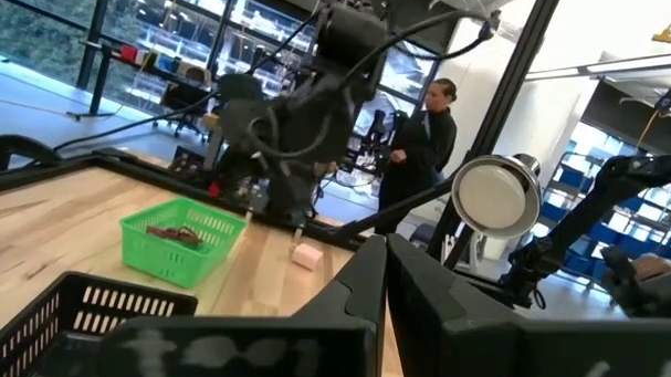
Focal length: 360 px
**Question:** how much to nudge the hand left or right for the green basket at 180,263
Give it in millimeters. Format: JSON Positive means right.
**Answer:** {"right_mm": -222}

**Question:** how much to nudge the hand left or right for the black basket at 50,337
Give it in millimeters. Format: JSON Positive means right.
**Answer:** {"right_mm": -258}

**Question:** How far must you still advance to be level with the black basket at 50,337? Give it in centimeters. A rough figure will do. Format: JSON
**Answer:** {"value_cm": 13}

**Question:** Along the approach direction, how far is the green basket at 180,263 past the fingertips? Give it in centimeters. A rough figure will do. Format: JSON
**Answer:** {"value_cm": 27}

